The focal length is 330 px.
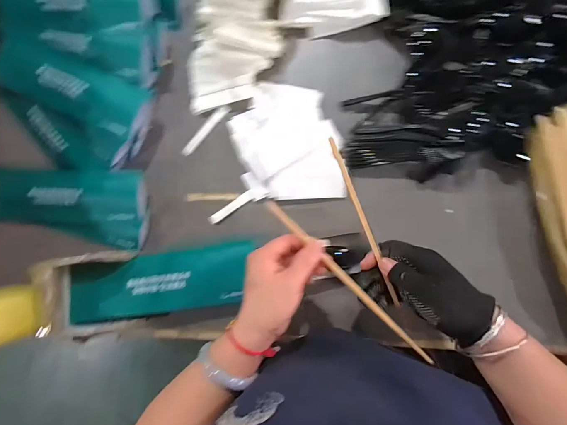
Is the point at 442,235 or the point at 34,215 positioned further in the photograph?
the point at 34,215

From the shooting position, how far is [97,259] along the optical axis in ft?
1.494

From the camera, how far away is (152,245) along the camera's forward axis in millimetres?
493

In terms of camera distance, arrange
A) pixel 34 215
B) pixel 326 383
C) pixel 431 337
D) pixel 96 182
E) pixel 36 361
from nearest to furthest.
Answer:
pixel 326 383, pixel 431 337, pixel 96 182, pixel 34 215, pixel 36 361

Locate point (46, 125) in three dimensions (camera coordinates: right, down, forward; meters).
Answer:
(-0.376, -0.137, 0.496)

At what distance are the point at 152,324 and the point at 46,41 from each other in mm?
458

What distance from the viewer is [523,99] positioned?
1.390 feet

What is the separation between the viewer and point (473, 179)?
0.456 metres

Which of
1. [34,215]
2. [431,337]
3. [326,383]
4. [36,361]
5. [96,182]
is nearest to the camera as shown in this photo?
[326,383]

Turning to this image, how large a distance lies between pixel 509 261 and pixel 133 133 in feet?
1.799

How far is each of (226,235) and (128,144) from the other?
7.77 inches

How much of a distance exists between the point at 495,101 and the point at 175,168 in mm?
451

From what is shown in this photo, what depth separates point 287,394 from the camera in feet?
0.966

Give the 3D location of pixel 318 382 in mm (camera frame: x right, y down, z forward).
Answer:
(32, 159, 307)

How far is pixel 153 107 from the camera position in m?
0.478

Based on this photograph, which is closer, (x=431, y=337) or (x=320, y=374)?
(x=320, y=374)

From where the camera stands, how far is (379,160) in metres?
0.460

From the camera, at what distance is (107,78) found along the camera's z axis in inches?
18.22

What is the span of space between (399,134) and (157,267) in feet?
1.272

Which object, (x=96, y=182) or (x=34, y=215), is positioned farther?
(x=34, y=215)

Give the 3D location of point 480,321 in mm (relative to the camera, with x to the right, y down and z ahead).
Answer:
(194, 108, 336)

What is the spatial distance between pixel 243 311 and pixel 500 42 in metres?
0.474

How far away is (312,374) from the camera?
323mm
